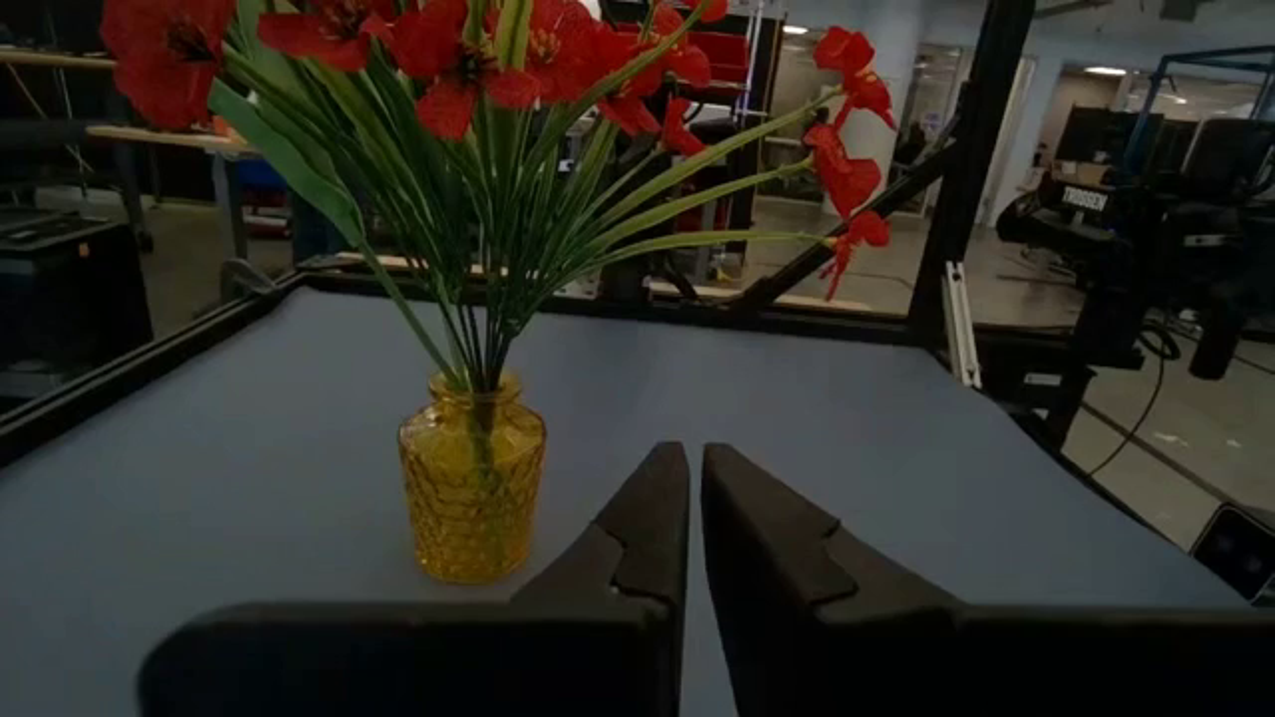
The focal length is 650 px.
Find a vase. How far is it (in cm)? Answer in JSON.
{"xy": [471, 441], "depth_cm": 31.1}
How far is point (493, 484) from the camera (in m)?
0.31
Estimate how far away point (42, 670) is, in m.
0.26
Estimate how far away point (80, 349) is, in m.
2.10
